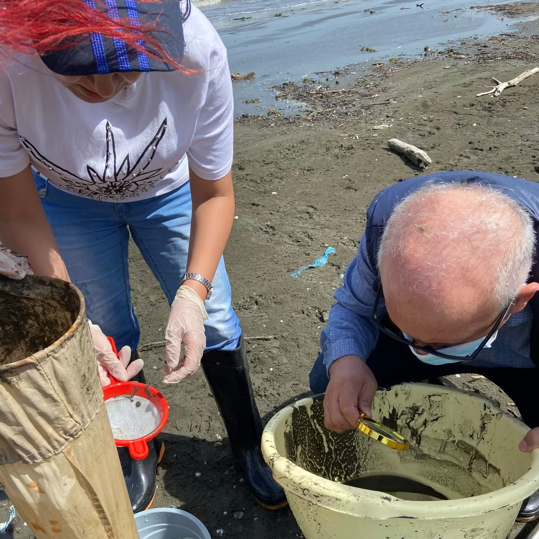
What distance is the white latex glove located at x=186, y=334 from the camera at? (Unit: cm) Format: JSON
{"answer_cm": 130.1}
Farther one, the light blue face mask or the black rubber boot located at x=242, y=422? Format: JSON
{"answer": "black rubber boot"}
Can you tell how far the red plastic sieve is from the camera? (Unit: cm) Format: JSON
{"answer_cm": 137.1}
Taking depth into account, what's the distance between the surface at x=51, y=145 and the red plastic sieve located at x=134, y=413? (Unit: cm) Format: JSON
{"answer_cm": 49.4}
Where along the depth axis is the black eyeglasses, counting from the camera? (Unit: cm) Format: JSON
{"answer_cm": 118.0}
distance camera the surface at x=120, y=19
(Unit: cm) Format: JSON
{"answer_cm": 101.2}
